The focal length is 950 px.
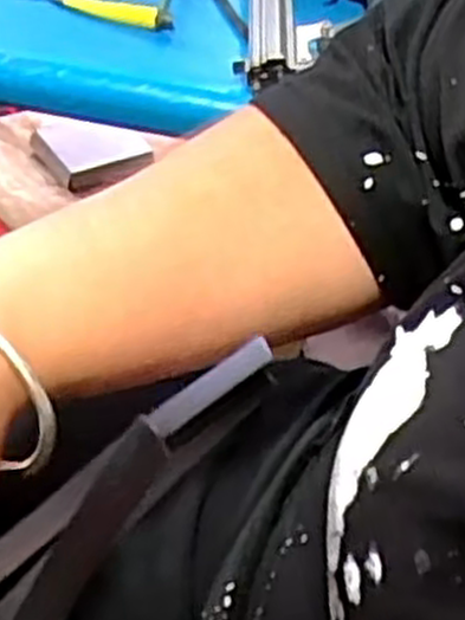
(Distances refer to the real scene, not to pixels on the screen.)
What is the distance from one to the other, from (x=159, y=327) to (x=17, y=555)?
0.377 ft

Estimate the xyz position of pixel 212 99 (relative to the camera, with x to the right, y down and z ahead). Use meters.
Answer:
(-0.015, -0.151, 0.677)

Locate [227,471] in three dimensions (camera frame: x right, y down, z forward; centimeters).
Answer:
(-0.2, 7.1, 42.1)

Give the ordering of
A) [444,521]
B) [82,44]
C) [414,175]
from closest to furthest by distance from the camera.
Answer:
[444,521] → [414,175] → [82,44]

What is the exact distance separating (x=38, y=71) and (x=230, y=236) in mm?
429

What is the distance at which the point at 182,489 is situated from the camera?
413mm

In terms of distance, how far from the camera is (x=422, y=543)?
0.228 meters

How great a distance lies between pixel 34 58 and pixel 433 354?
515 millimetres

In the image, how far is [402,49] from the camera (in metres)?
0.345

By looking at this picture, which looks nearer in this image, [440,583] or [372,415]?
[440,583]

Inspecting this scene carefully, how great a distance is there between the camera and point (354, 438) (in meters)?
0.275

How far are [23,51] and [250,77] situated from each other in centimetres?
17.5

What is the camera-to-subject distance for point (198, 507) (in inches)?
16.33

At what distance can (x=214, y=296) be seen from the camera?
0.304 meters

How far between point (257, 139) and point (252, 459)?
0.512 ft

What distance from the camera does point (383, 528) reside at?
0.795 feet

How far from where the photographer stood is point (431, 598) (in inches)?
8.87

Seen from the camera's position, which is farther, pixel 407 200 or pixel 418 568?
pixel 407 200

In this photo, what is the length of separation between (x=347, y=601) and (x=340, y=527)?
20 mm

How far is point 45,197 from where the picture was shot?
1156 mm

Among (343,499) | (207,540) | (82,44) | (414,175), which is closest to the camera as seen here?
(343,499)

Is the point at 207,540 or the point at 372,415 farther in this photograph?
the point at 207,540

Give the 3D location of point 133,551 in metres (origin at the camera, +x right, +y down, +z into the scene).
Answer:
(-0.043, 0.103, 0.404)
